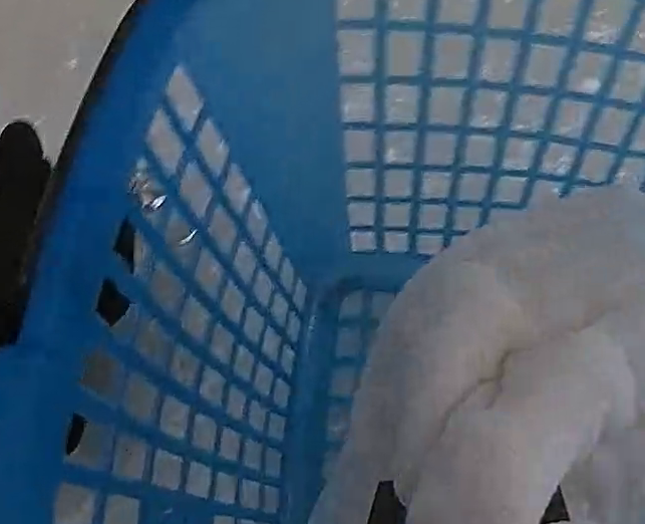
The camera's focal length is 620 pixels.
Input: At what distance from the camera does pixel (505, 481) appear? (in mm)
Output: 92mm.
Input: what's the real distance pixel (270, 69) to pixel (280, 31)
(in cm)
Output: 1.1cm.
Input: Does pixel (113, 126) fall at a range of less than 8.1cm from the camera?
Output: No.
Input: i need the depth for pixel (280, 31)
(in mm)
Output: 134mm.
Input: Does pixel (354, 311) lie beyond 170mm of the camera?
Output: Yes.
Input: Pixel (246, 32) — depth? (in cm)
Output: 13.1cm.
